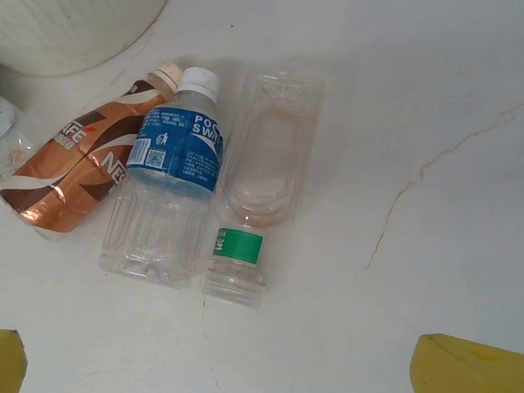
Shifting my gaze from the white cap at (199, 79) to the brown bottle at (77, 167) in this shot, do my eyes move right or left?
Answer:
Left.
Suppose wrapping paper unrolled sideways across the frame reached the white cap at (199, 79) first and the brown bottle at (77, 167) second. Which edge, right or left, did it start at?
Answer:
Right.
